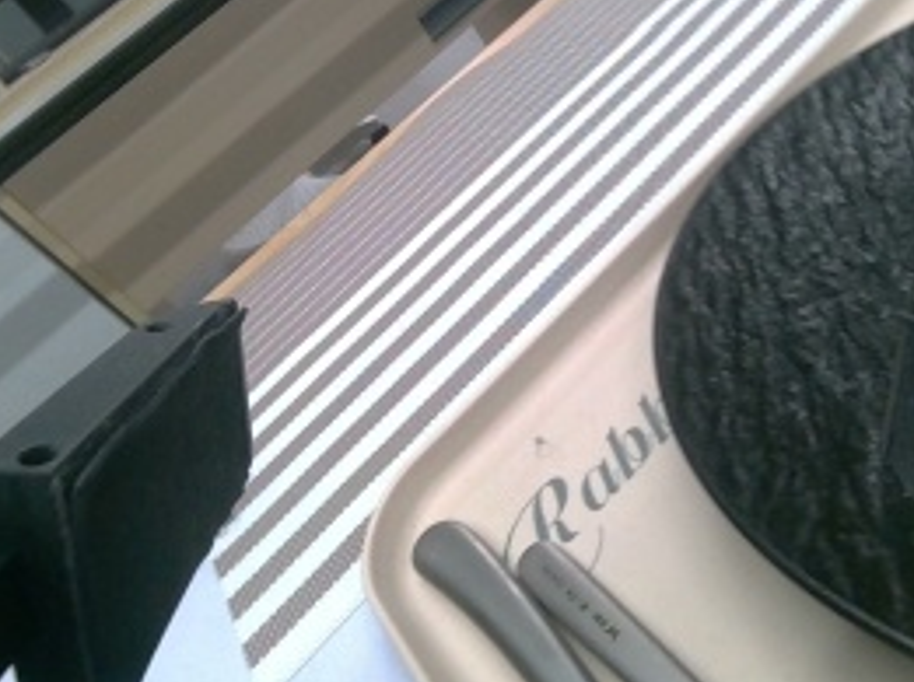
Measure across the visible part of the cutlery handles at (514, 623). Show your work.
True size ≈ 1.4 cm
Edge pixels: (495, 642), (535, 604)
Size in pixels = √((535 - 495)² + (642 - 604)²) = 55 px
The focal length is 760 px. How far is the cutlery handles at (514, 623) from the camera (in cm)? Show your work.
Distance from the camera = focal length · true size / size in pixels = 760 · 1.4 / 55 = 19.3 cm
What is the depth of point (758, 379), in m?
0.178
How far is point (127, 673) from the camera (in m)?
0.069
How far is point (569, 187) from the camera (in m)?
0.324
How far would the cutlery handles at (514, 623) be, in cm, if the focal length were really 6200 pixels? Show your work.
Distance from the camera = focal length · true size / size in pixels = 6200 · 1.4 / 55 = 157.8 cm
